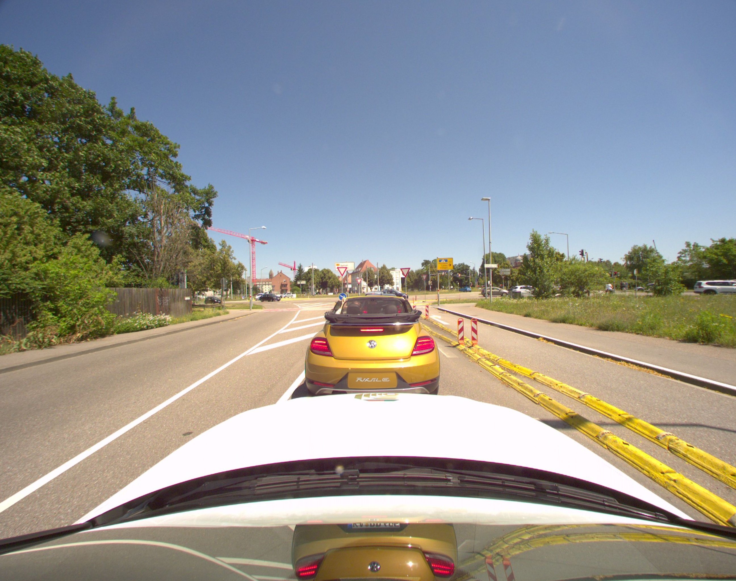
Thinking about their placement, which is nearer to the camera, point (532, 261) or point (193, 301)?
point (193, 301)

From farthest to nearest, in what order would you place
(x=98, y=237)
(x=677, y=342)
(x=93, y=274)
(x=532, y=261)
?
(x=532, y=261) → (x=98, y=237) → (x=93, y=274) → (x=677, y=342)

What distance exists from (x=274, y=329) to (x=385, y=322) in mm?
9597

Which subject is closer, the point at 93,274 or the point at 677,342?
the point at 677,342

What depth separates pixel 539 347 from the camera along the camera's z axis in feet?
23.3

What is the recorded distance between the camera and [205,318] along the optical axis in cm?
1847

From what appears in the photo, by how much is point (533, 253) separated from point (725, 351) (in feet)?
65.6

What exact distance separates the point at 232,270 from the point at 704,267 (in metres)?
75.3

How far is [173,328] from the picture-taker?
13.3 metres

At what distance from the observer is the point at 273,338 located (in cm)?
939

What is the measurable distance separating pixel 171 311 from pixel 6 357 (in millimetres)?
9279

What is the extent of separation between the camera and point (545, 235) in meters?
22.9

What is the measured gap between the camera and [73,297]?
961 centimetres

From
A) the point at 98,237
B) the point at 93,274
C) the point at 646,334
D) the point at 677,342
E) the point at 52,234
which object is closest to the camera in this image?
the point at 677,342

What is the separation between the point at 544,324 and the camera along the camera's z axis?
10278mm

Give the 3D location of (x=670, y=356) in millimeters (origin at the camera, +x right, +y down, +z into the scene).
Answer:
(5832, 1309, 5402)

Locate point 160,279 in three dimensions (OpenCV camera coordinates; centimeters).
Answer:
(-1208, -54, 1564)

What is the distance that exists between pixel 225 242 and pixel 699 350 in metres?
41.7

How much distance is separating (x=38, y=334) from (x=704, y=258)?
74.0 metres

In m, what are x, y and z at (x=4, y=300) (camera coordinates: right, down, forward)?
(-11.34, 0.37, 8.48)

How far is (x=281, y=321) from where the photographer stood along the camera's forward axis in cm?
1569

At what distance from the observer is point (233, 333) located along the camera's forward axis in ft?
37.1

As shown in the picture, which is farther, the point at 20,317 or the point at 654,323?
the point at 20,317
